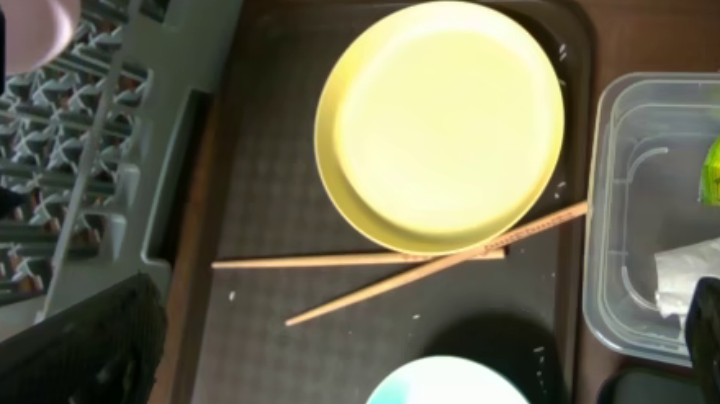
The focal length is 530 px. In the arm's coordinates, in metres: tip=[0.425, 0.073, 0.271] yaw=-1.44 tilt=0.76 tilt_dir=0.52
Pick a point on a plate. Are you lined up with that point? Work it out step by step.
Plate: pixel (441, 121)
Going straight down, the gripper lands at: (562, 287)
Error right in the image ≈ -0.081 m
Error up in the image ≈ 0.117 m
Image right, in the arm's axes = (cos(yaw), sin(yaw)) = (cos(-1.44), sin(-1.44)) = (0.130, -0.991)
Image up, in the arm's axes = (-sin(yaw), cos(yaw)) = (0.991, 0.130)
Move = error right × image right + error up × image up = -0.081 × (0.130, -0.991) + 0.117 × (0.991, 0.130) = (0.105, 0.095) m
Goal = tip + move = (0.425, 0.073) + (0.105, 0.095) = (0.530, 0.168) m
Length of the move = √(0.105² + 0.095²) = 0.142 m
Lined up (within 0.02 m)? 0.142 ≥ 0.02, so no
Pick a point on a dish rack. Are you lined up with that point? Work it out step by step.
Dish rack: pixel (94, 190)
Going straight down, the gripper lands at: (562, 287)
Error right in the image ≈ -0.318 m
Error up in the image ≈ 0.063 m
Image right, in the arm's axes = (cos(yaw), sin(yaw)) = (cos(-1.44), sin(-1.44)) = (0.130, -0.991)
Image up, in the arm's axes = (-sin(yaw), cos(yaw)) = (0.991, 0.130)
Move = error right × image right + error up × image up = -0.318 × (0.130, -0.991) + 0.063 × (0.991, 0.130) = (0.021, 0.323) m
Goal = tip + move = (0.425, 0.073) + (0.021, 0.323) = (0.446, 0.396) m
Length of the move = √(0.021² + 0.323²) = 0.324 m
Lined up (within 0.02 m)? 0.324 ≥ 0.02, so no
